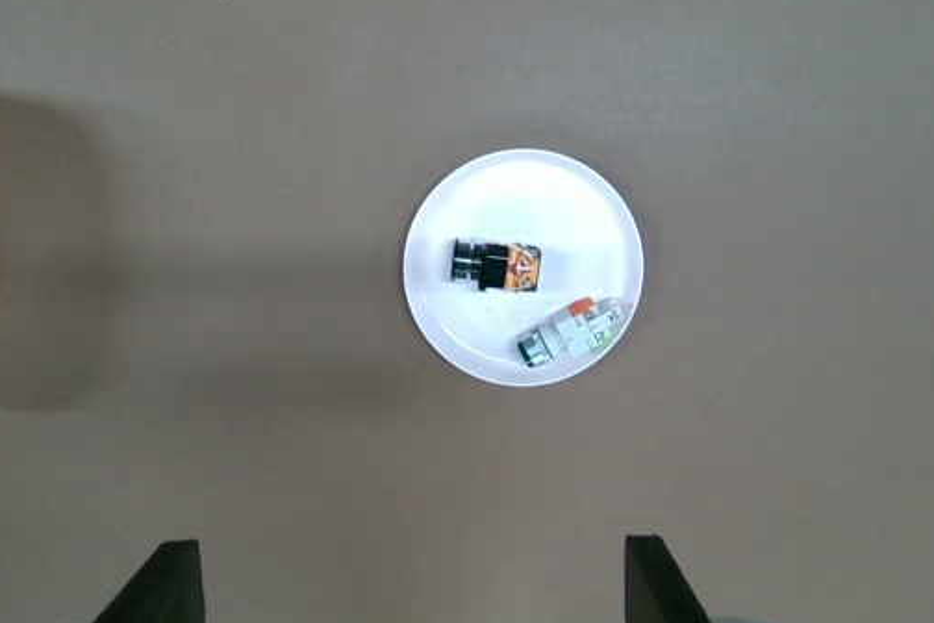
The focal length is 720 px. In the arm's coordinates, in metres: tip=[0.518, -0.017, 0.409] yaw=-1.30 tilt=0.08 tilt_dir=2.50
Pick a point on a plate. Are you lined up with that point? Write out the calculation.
Plate: at (527, 195)
Spot straight below the gripper: (473, 281)
Gap right in the picture ≈ 0.042 m
Gap up in the picture ≈ 0.067 m
Picture right, in the arm's axes = (cos(yaw), sin(yaw)) = (cos(-1.30), sin(-1.30)) = (0.267, -0.964)
Picture up, in the arm's axes = (-sin(yaw), cos(yaw)) = (0.964, 0.267)
Move = gap right · picture right + gap up · picture up = 0.042 · (0.267, -0.964) + 0.067 · (0.964, 0.267) = (0.076, -0.023) m
New position = tip + move = (0.518, -0.017) + (0.076, -0.023) = (0.594, -0.040) m
Length of the move = √(0.076² + (-0.023)²) = 0.079 m
Lined up (within 0.02 m)? 0.079 ≥ 0.02, so no
